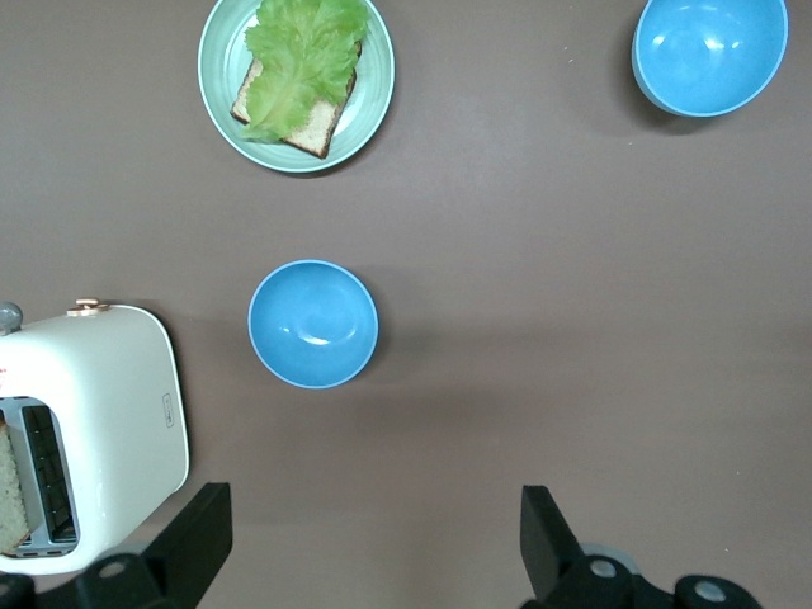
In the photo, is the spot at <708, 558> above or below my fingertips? Below.
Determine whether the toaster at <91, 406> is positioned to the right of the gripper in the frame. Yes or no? No.
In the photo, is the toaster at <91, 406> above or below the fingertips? Above.
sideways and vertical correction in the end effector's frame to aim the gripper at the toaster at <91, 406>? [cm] left by 26, then down by 4
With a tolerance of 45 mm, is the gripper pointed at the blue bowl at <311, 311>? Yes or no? No.
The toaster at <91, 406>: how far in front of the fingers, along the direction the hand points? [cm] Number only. 25
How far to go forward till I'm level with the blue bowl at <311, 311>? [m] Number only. 0.38
